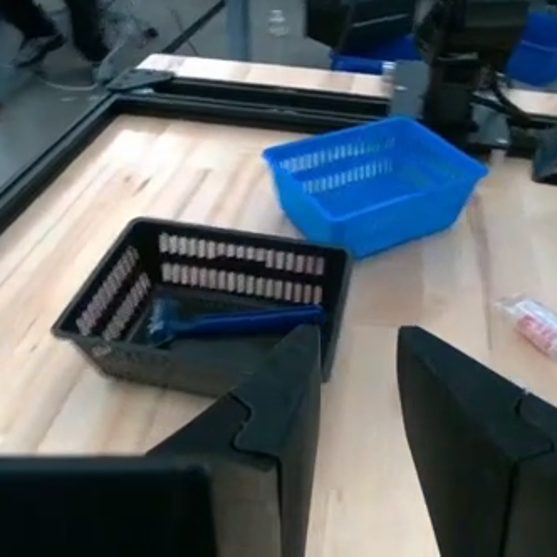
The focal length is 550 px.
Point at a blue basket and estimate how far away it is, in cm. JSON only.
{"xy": [376, 182], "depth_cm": 51.3}
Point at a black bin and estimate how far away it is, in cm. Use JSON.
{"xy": [212, 269], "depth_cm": 38.1}
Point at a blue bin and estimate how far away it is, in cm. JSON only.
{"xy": [547, 56], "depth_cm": 264.3}
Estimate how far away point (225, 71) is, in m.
0.70
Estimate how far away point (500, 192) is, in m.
0.52
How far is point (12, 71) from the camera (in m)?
2.65
